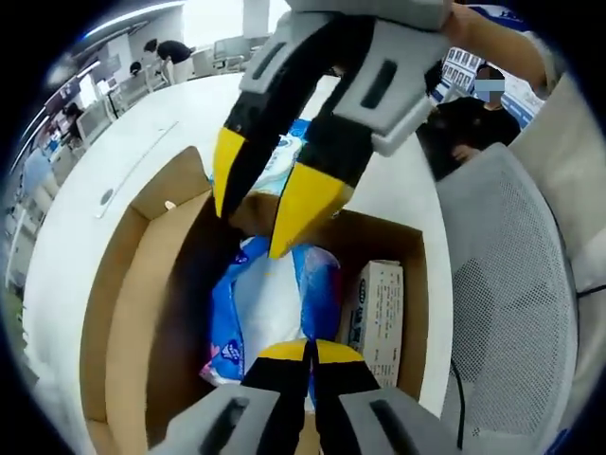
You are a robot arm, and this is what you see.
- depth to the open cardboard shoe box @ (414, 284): 12.2cm.
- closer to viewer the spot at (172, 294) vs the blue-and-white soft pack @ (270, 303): The spot at (172, 294).
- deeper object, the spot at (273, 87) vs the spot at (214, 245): The spot at (214, 245).
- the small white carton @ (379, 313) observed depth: 12.2cm.
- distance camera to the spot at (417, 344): 10.0cm.
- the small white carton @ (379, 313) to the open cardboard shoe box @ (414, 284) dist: 3.1cm.
